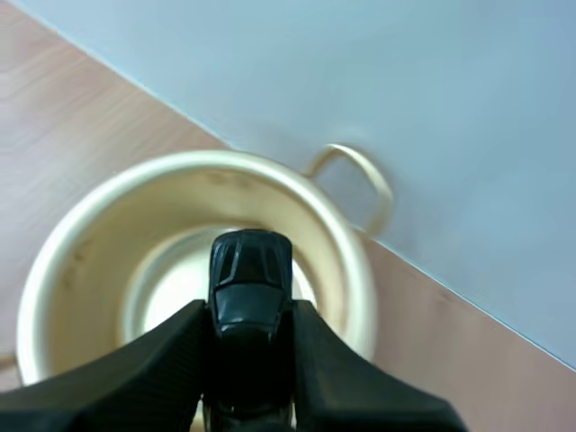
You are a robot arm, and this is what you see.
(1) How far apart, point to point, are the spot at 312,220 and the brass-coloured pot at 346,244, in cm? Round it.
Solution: 2 centimetres
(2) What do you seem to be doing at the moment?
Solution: I seem to be holding a glossy black object over an open container, perhaps to put it in or having just lifted it out.
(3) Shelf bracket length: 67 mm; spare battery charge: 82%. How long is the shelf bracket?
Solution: The shelf bracket is 67 mm long.
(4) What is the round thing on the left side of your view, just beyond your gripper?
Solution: It is an open cream or pale gold pot with a loop handle.
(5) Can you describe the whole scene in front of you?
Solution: My dark gripper fingers hold a shiny black object above a round, pale gold container with a loop handle. The container stands on a brown wood-look surface, with a plain pale blue-grey area beyond it. The background is rather blurry.
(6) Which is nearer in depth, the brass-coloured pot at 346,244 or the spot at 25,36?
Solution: the brass-coloured pot at 346,244
